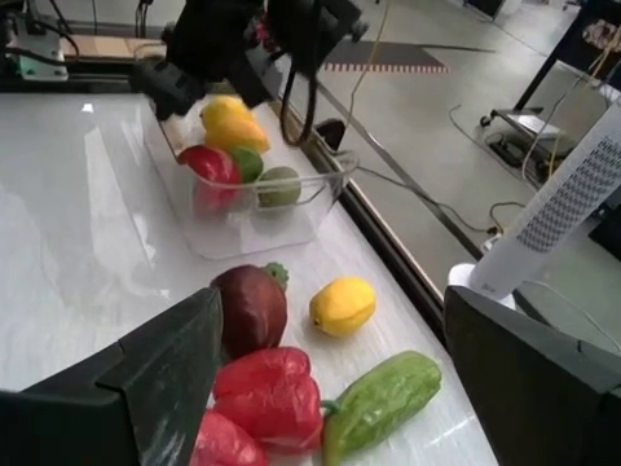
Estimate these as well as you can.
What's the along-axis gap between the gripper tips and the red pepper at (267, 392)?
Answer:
The gripper's remaining advance to be level with the red pepper at (267, 392) is 13.5cm.
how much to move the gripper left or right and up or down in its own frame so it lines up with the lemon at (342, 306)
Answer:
The alignment correction needed for the lemon at (342, 306) in the end effector's frame is 3.2cm to the right and 13.6cm down.
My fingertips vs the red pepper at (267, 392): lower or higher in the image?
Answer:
In the image, the fingertips appear higher than the red pepper at (267, 392).
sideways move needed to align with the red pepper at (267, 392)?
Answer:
Lining my fingers up with the red pepper at (267, 392) takes a sideways move of 3.0cm to the left.
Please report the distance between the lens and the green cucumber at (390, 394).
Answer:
Along the camera's viewing axis, the green cucumber at (390, 394) is 32.3cm out.
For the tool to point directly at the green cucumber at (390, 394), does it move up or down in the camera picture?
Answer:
Going by the hand-eye camera, the hand must shift toward the green cucumber at (390, 394) down.
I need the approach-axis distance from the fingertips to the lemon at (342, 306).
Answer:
The remaining forward travel before the fingers are even with the lemon at (342, 306) is 23.5cm.
